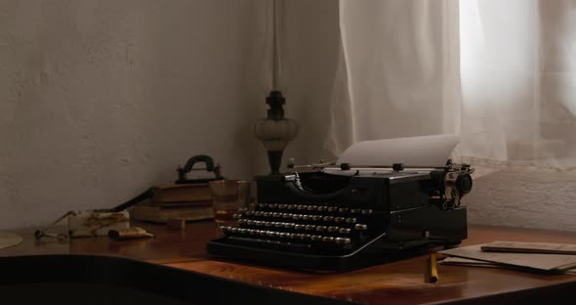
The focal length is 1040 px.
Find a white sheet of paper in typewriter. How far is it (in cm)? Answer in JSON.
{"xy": [401, 152], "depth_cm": 168.6}
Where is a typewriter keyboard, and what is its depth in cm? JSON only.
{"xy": [303, 227], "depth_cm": 148.3}
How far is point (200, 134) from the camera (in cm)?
238.6
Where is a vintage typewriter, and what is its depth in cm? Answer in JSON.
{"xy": [349, 215], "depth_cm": 149.5}
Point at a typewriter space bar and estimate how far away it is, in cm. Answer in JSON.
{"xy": [269, 244], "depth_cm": 148.8}
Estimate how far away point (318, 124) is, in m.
2.412
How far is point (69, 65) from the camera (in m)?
2.168
